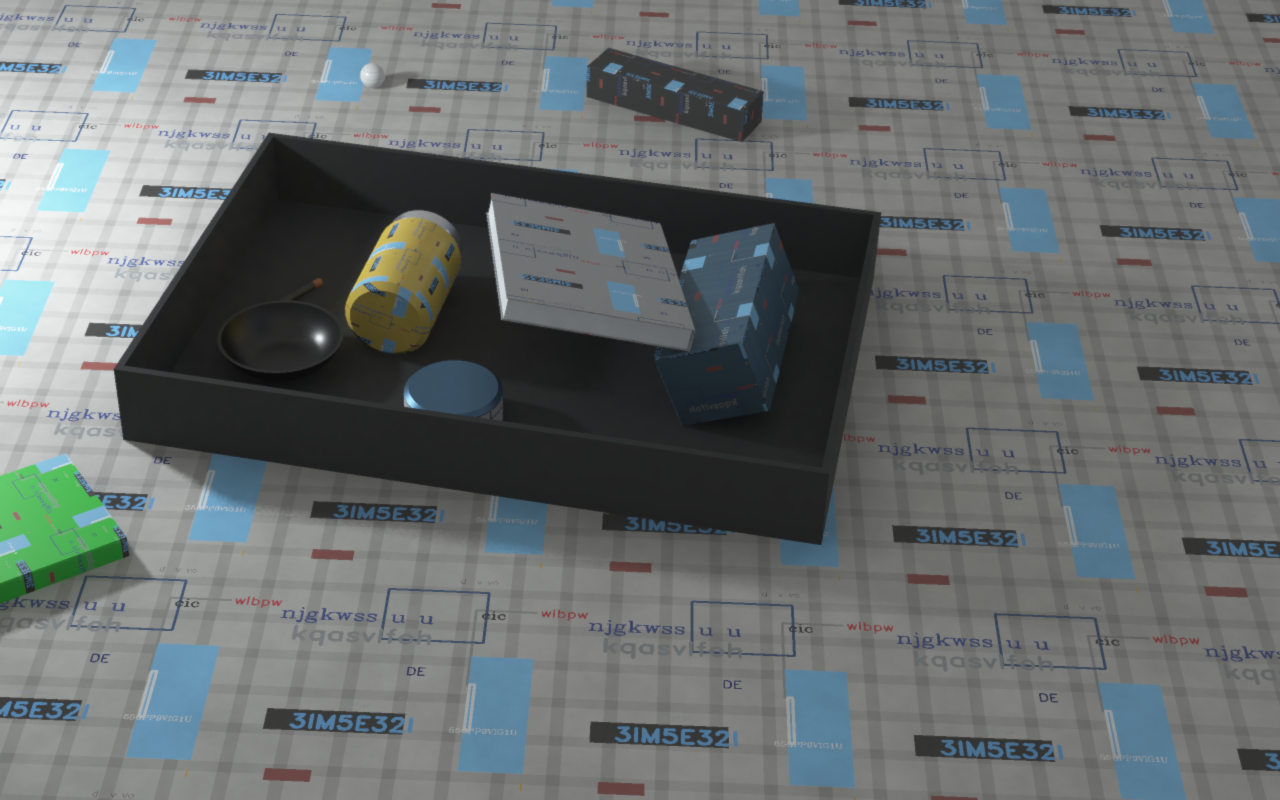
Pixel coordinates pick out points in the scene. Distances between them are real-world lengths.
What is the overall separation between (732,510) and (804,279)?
37.9 centimetres

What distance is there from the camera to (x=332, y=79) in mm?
2385

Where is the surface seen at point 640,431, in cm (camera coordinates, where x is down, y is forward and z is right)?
(2.7, 190.4, 0.0)

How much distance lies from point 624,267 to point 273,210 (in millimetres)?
418

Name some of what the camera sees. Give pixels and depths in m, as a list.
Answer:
- book (586, 273): 1.910 m
- box (675, 94): 2.314 m

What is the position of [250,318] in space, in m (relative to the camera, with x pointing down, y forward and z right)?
(-0.073, 1.981, -0.351)

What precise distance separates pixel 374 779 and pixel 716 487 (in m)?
0.383

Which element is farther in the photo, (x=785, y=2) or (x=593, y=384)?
(x=785, y=2)

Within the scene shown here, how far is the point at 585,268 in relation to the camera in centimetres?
191.9

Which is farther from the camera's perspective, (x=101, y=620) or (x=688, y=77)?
(x=688, y=77)

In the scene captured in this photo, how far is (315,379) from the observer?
76.69 inches

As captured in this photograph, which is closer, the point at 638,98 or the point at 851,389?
the point at 851,389

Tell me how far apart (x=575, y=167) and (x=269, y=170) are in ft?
1.037

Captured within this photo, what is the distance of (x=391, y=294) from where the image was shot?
193.5 cm

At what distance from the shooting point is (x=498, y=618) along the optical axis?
1.714m

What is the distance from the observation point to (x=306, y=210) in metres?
2.168

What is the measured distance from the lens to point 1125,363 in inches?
79.27

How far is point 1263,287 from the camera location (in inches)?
83.51
